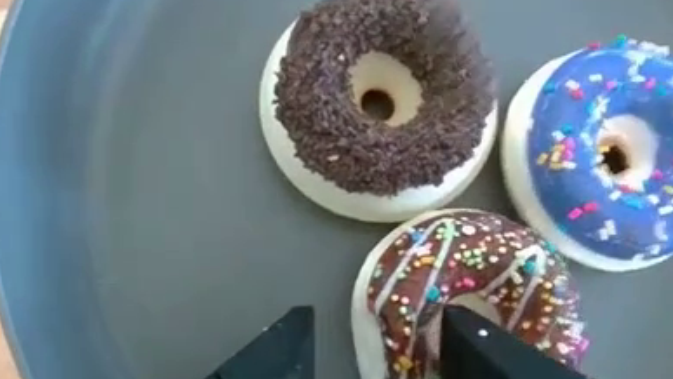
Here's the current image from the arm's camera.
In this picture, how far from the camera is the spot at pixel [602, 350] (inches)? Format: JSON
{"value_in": 4.9}

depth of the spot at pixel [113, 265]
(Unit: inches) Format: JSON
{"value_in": 4.2}

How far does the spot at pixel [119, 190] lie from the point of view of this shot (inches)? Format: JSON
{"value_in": 4.4}

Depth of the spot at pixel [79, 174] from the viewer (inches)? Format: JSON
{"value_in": 4.2}

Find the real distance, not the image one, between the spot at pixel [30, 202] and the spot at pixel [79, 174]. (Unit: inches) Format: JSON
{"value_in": 0.5}

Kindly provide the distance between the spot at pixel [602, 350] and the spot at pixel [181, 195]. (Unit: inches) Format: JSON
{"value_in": 3.8}

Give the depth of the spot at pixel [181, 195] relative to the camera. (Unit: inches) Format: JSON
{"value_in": 4.5}

